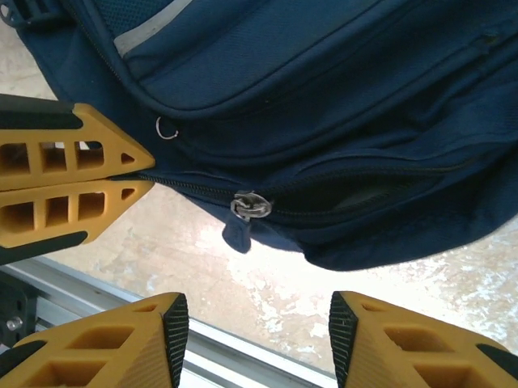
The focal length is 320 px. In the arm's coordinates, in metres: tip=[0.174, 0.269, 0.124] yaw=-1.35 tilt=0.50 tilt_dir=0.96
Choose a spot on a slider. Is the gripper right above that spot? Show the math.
Slider: pixel (249, 206)
Spot straight below the gripper: (323, 229)
Gap right in the picture ≈ -0.013 m
Gap up in the picture ≈ 0.025 m
Picture right, in the arm's axes = (cos(yaw), sin(yaw)) = (cos(-1.35), sin(-1.35)) = (0.219, -0.976)
Picture up, in the arm's axes = (-sin(yaw), cos(yaw)) = (0.976, 0.219)
Move = gap right × picture right + gap up × picture up = -0.013 × (0.219, -0.976) + 0.025 × (0.976, 0.219) = (0.022, 0.018) m
Target = tip + move = (0.174, 0.269) + (0.022, 0.018) = (0.196, 0.287) m
Distance to move = √(0.022² + 0.018²) = 0.028 m
Lined up (within 0.02 m)? 0.028 ≥ 0.02, so no
